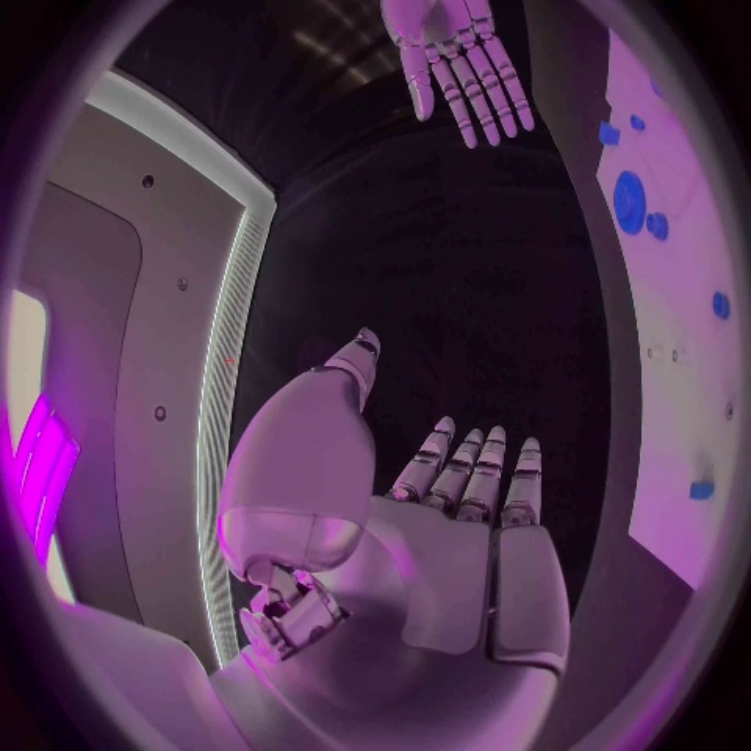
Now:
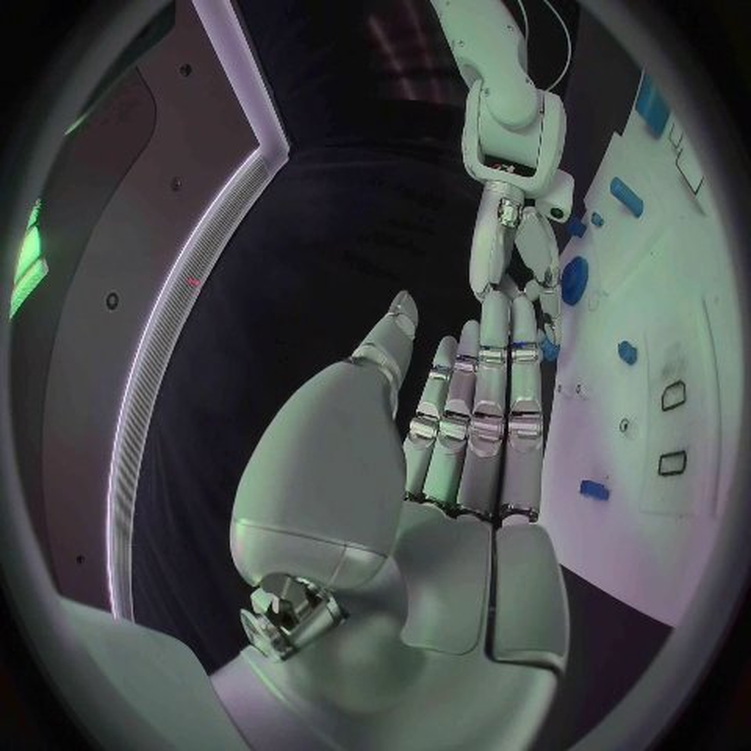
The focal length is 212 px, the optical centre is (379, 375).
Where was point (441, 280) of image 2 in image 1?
[468, 250]
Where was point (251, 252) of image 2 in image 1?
[272, 310]
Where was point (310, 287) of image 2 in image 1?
[338, 318]
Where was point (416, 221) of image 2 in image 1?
[420, 199]
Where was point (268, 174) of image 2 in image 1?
[263, 229]
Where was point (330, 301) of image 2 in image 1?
[362, 324]
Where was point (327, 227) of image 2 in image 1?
[335, 251]
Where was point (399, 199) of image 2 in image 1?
[395, 185]
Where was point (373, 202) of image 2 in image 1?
[370, 203]
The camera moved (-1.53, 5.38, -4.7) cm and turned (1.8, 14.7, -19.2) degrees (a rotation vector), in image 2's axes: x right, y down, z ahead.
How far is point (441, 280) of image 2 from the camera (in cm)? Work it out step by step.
In image 1: (468, 250)
Lens distortion: too large to triangulate
Depth by eye: about 65.9 cm
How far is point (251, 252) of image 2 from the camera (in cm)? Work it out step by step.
In image 1: (272, 310)
Lens distortion: too large to triangulate
Depth by eye: about 91.9 cm
